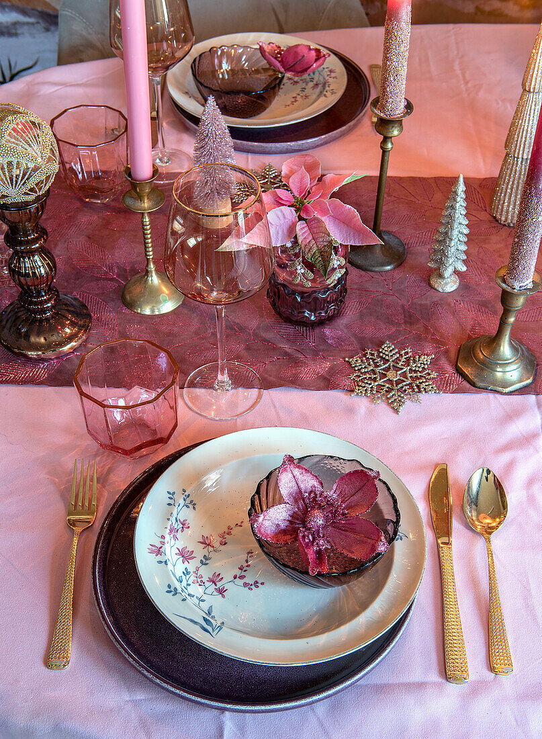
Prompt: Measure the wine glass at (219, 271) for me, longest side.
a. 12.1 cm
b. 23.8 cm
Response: b.

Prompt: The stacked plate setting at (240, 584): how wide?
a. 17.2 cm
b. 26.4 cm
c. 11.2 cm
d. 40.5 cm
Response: b.

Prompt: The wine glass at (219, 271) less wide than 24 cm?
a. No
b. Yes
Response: b.

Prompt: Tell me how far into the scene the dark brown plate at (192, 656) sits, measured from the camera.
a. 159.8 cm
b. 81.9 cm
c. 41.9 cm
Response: b.

